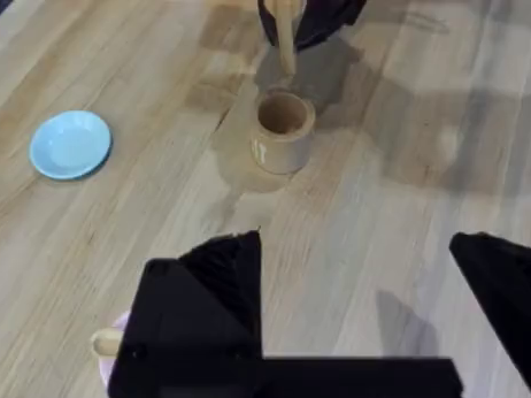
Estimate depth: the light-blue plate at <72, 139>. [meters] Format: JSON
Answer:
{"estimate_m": 0.424}
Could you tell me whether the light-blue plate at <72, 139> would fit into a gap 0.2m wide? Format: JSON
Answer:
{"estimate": true}
